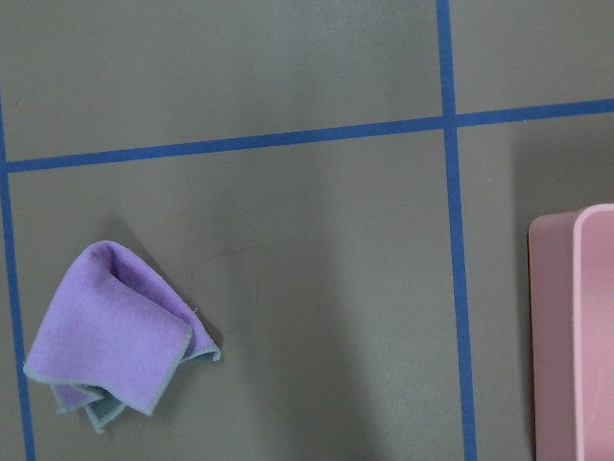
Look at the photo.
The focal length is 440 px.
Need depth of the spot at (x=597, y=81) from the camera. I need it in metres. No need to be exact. around 0.34 m
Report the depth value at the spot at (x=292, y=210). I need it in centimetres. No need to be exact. around 38 cm
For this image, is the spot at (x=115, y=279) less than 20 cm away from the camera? no
